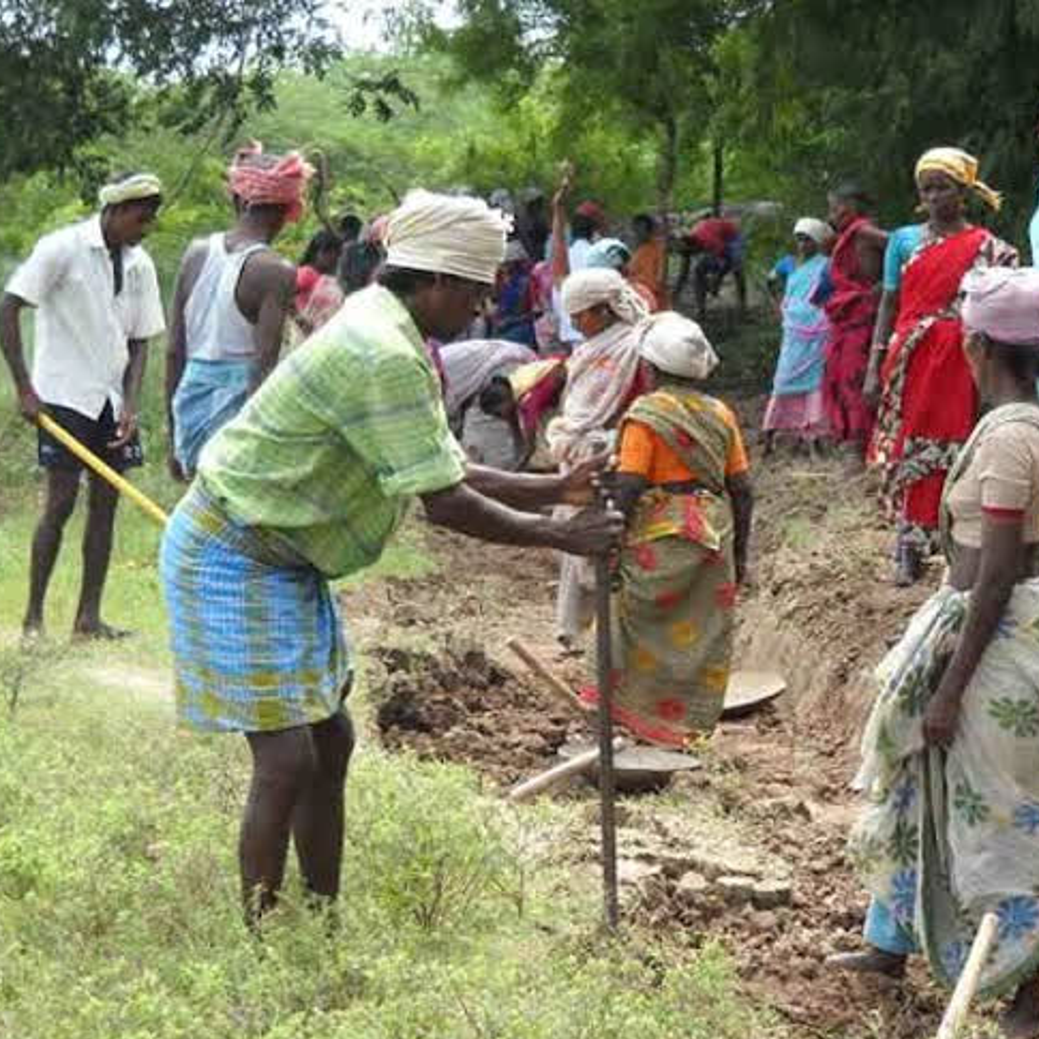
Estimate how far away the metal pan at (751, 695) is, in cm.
1059.4
